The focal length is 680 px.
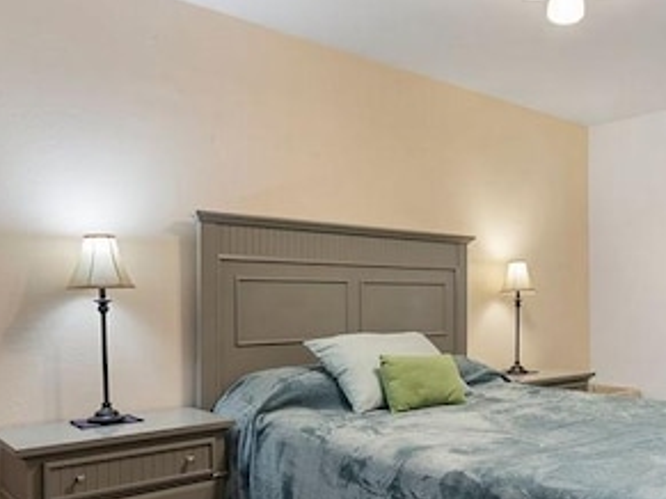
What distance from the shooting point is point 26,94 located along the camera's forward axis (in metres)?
2.77

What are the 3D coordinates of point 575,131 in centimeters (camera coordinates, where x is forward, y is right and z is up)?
(478, 176, 84)

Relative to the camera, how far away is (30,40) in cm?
280

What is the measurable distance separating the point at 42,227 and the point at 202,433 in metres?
0.98

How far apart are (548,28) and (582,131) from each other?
184 centimetres

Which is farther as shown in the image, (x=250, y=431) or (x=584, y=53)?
(x=584, y=53)

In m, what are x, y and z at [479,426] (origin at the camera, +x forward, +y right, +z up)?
(2.30, 0.52, -0.62)

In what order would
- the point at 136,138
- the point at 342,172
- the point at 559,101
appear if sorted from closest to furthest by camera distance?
the point at 136,138, the point at 342,172, the point at 559,101

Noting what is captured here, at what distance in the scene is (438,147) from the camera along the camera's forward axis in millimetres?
3975

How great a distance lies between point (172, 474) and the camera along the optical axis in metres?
2.51

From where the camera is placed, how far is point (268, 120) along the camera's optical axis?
3.36 metres

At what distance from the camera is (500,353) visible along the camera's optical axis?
13.8 feet

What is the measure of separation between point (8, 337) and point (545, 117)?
3.47 m

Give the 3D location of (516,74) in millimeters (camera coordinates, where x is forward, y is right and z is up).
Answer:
(3811, 1045, 978)

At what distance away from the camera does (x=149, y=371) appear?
2.96 metres

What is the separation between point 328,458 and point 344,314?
1265 millimetres

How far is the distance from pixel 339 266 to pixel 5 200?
4.67ft

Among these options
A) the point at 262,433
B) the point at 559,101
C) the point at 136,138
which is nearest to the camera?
the point at 262,433

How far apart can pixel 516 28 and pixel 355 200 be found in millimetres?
1154

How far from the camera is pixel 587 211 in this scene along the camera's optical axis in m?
4.80

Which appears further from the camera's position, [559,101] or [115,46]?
[559,101]

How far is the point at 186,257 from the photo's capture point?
3.08m

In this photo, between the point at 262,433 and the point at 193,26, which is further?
the point at 193,26
